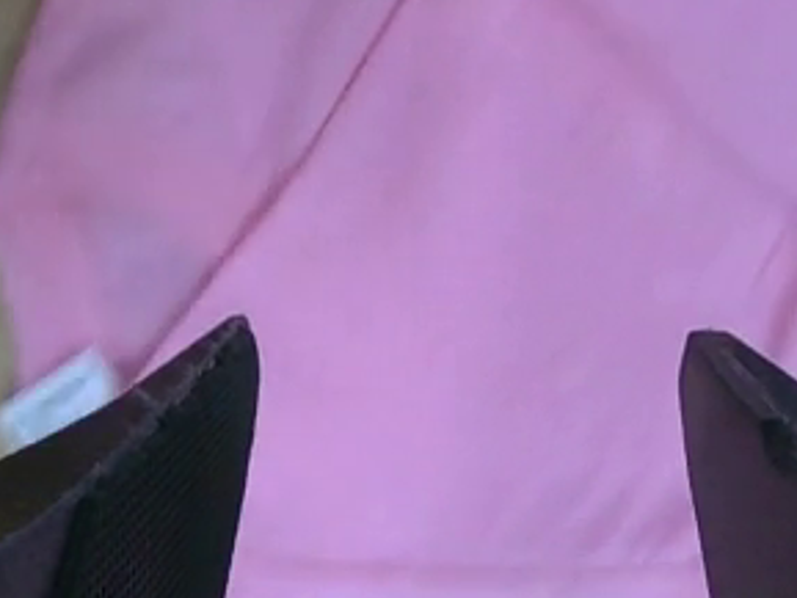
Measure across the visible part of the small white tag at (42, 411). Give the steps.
True size ≈ 3.4 cm
Edges: (0, 439), (111, 367)
Size in the image = √((111 - 0)² + (439 - 367)²) = 132 px
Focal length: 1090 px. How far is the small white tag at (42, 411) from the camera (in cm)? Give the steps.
Depth = focal length · true size / size in the image = 1090 · 3.4 / 132 = 28.1 cm
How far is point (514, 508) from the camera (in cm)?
32.7
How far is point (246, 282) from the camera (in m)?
0.295
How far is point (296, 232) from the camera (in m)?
0.295
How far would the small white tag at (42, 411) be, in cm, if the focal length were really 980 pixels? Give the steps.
Depth = focal length · true size / size in the image = 980 · 3.4 / 132 = 25.2 cm
